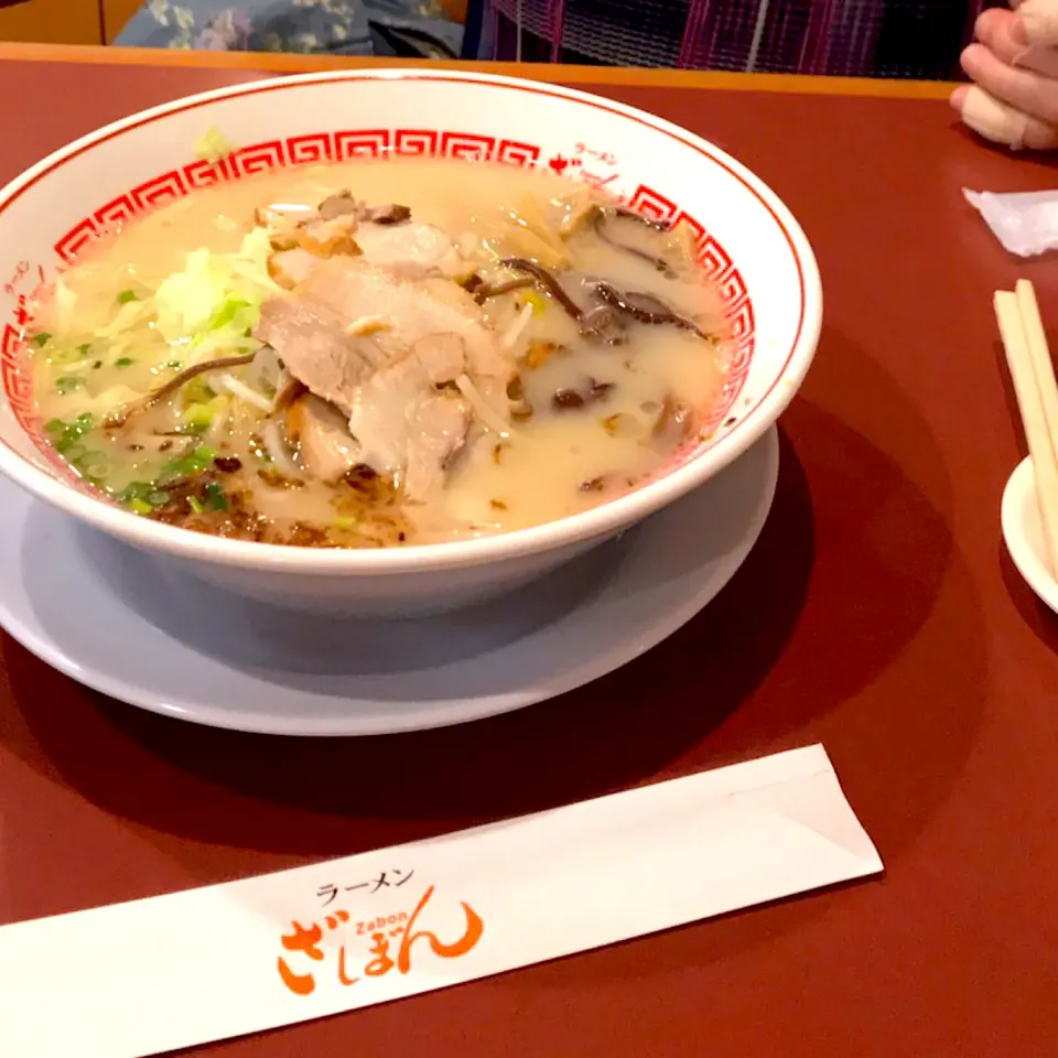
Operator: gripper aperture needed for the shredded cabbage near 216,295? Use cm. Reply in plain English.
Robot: Around 3.6 cm across.
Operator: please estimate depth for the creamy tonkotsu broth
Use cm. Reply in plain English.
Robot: About 41.8 cm from the camera.
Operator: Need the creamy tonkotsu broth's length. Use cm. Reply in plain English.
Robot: Somewhere around 17.4 cm.
